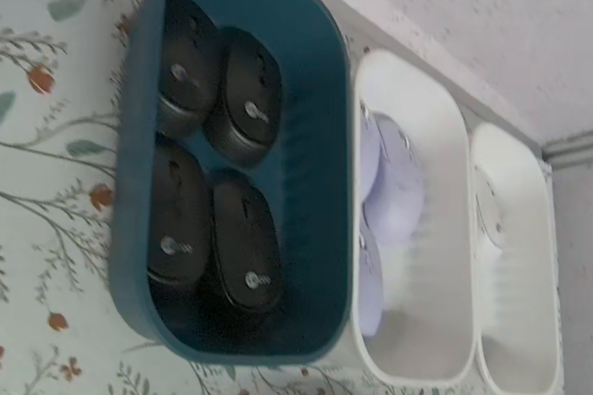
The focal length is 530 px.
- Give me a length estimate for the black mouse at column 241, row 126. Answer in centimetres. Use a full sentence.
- End to end, the black mouse at column 241, row 126 spans about 9.6 centimetres.
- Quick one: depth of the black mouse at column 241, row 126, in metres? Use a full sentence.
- The black mouse at column 241, row 126 appears at a camera distance of 0.371 metres.
